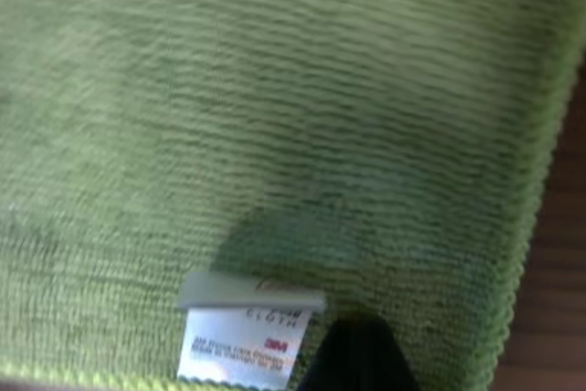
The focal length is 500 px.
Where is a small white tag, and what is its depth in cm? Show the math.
Pixel: (241, 342)
Edge pixels: (186, 336), (297, 352)
Size in the image = √((297 − 186)² + (352 − 336)²) = 112 px
True size ≈ 2.0 cm
Distance = focal length × true size ÷ size in the image = 500 × 2.0 ÷ 112 = 8.9 cm
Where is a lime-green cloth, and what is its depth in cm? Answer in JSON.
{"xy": [225, 87], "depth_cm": 8.0}
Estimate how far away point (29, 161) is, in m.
0.08
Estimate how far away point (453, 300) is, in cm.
9.2
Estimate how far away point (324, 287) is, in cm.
8.9
